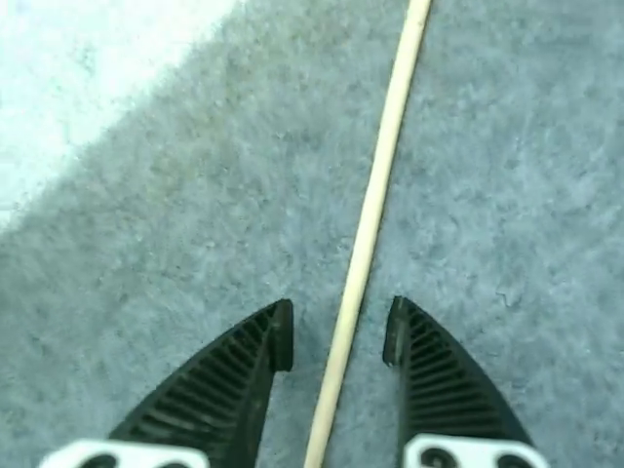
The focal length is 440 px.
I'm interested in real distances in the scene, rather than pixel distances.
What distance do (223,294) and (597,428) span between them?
12.4 cm

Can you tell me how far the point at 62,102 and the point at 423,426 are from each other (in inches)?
5.98

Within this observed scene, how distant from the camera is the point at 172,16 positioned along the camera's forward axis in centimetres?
14.6

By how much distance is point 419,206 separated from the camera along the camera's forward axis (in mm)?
138

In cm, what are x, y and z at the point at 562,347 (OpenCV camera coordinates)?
(7.2, 3.5, 13.5)

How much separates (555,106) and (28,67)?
0.572 feet

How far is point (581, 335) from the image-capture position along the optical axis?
13.4 cm

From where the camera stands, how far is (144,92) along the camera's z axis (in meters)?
0.148

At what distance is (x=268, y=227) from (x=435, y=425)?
0.082 meters

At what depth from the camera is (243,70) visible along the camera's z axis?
14.4 centimetres

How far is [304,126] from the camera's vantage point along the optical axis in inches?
5.58

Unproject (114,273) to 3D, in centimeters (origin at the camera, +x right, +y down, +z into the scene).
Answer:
(-7.3, 1.3, 15.2)

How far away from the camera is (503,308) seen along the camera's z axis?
0.447ft

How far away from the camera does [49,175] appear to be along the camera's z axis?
153 millimetres

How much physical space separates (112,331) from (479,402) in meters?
0.122

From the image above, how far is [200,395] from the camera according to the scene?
91 mm

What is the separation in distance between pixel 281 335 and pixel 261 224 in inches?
1.65

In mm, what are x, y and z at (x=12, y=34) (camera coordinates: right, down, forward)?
(-110, -70, 153)
